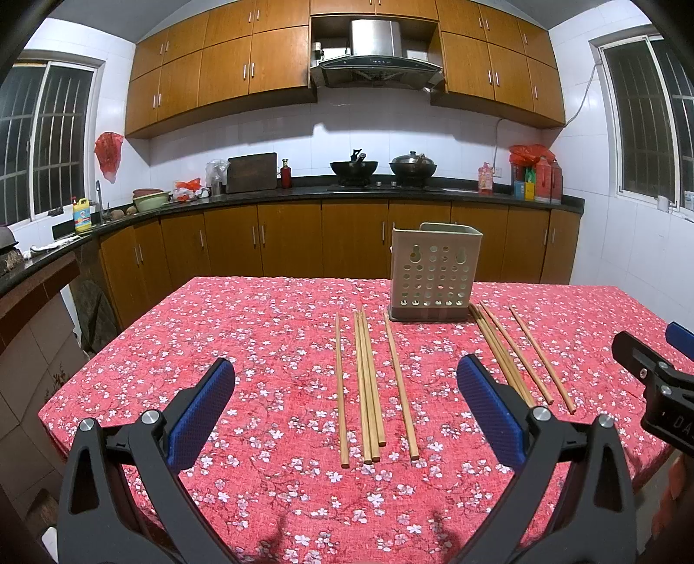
Operator: Tell me which of the point at (395, 130) and the point at (142, 380) is more distant from the lens. Use a full sentence.
Robot: When the point at (395, 130) and the point at (142, 380) are compared by camera distance, the farther is the point at (395, 130).
Operator: Tell me how far into the scene the point at (380, 100) sits, measured from the camera. Round it. Use a full sentence.
Robot: The distance between the lens and the point at (380, 100) is 1.7 meters.
Operator: Which lies at a shorter distance from the camera: the point at (390, 198) or the point at (511, 308)? Use a full sentence.
Robot: Of the two, the point at (390, 198) and the point at (511, 308), the one nearest the camera is the point at (511, 308).
Operator: What's the straight distance from the point at (380, 100) over to the point at (511, 308)? Round it. Use a full sentence.
Robot: The real-world distance between the point at (380, 100) and the point at (511, 308) is approximately 1.9 meters.
Operator: please estimate depth for the point at (306, 78)
Round it. Use a full sentence.
Robot: Looking through the camera, the point at (306, 78) is about 1.3 meters away.
Operator: Distance of the point at (371, 235) from the lens? Round it. Use a full sentence.
Robot: From where the picture was taken, the point at (371, 235) is about 1.5 meters away.
